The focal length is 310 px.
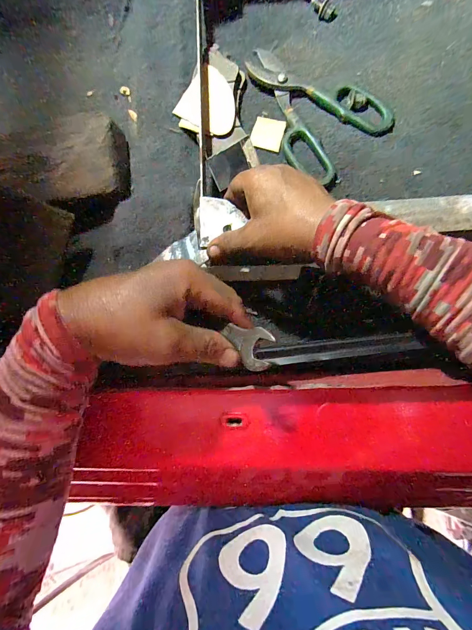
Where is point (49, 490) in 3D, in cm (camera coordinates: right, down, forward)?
(-12.7, 11.9, 21.1)

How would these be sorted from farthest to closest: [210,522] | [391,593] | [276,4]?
[276,4]
[210,522]
[391,593]

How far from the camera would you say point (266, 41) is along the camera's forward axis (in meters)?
0.43

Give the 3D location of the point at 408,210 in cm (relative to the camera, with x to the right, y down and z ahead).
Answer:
(16.9, -10.2, 30.4)

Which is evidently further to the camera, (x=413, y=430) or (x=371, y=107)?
(x=371, y=107)

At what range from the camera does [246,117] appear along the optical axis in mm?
412

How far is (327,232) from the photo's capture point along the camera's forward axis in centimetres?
22.0

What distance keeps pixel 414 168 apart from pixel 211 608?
462 millimetres

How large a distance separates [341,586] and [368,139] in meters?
0.44

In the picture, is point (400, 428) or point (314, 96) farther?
point (314, 96)

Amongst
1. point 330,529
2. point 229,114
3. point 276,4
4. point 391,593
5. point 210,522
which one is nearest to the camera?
point 391,593

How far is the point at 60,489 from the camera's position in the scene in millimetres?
221

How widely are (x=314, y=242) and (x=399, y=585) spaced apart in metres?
0.22

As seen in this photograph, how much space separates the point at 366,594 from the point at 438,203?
1.058 ft

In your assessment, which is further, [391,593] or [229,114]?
[229,114]

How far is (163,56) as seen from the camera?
39.9 cm

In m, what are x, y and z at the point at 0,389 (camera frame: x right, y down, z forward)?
(-0.142, 0.045, 0.187)

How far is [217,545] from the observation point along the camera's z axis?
0.24m

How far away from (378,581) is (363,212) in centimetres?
23.1

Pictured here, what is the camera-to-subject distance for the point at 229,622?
0.18 metres

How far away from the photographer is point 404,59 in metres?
0.39

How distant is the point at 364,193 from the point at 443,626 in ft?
1.26

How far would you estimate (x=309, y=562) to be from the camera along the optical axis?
20.2 cm
